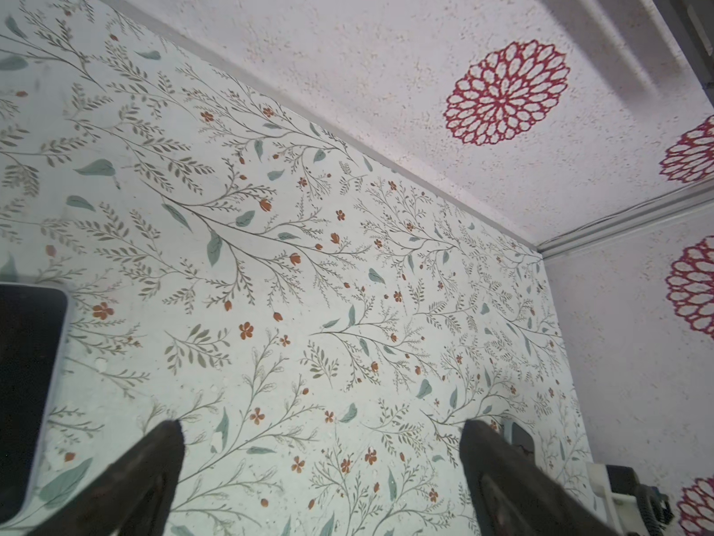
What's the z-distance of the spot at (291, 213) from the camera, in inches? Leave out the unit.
15.4
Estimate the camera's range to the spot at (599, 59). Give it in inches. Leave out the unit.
18.2
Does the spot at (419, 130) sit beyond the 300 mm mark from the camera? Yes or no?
Yes
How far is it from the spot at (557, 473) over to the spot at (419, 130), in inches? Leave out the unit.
23.8
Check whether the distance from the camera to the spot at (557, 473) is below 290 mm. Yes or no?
No
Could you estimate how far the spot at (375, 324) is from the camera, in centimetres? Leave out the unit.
41.8
